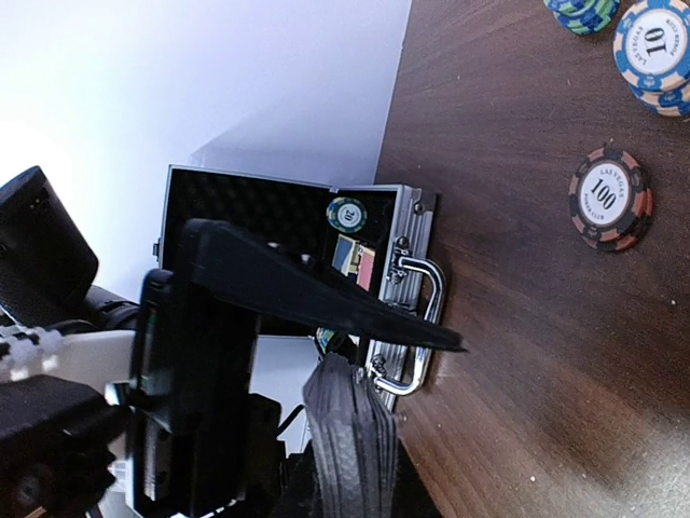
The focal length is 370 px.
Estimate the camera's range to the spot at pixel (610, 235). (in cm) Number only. 12.0
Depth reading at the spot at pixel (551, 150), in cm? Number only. 16.3
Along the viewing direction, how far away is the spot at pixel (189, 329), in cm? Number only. 10.5
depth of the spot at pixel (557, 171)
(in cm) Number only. 15.8
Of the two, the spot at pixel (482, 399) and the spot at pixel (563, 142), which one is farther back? spot at pixel (482, 399)
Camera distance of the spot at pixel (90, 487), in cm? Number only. 6.3
